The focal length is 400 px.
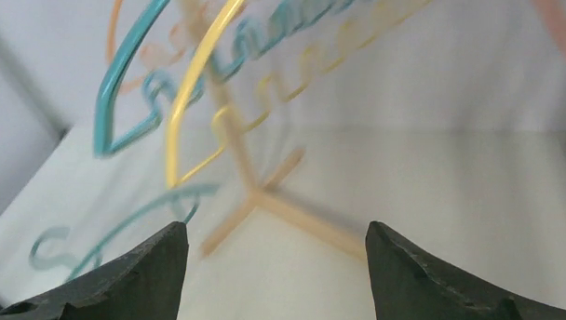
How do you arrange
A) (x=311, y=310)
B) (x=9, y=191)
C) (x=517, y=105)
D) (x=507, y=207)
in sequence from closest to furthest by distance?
(x=311, y=310)
(x=507, y=207)
(x=517, y=105)
(x=9, y=191)

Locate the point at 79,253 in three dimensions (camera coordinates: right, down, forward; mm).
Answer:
(-379, 174, 734)

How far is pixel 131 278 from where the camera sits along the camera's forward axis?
0.296ft

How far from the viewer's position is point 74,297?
3.09 inches

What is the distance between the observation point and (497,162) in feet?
2.333

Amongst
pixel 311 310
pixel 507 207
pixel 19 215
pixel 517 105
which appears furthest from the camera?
pixel 19 215

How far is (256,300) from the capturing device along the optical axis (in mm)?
606

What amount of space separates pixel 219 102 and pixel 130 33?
297 mm

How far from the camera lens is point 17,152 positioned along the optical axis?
0.970 metres

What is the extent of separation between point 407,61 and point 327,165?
23.4 cm

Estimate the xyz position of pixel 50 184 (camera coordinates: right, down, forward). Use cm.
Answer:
(-52.0, 5.6, 89.0)

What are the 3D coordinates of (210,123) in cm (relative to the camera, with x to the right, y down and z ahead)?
(-16.7, -8.4, 93.4)

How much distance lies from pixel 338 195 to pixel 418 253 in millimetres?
614

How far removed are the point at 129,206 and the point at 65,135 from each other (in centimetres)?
42.7

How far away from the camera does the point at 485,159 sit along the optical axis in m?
0.721

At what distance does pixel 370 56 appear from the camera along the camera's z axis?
28.34 inches

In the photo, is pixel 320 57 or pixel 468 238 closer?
pixel 468 238

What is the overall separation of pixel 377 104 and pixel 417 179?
0.556 feet

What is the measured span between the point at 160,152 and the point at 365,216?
482 mm

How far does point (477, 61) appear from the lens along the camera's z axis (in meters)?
0.682

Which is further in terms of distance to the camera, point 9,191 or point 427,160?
point 9,191

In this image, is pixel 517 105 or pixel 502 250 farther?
pixel 517 105

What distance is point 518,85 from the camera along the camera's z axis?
69.3cm
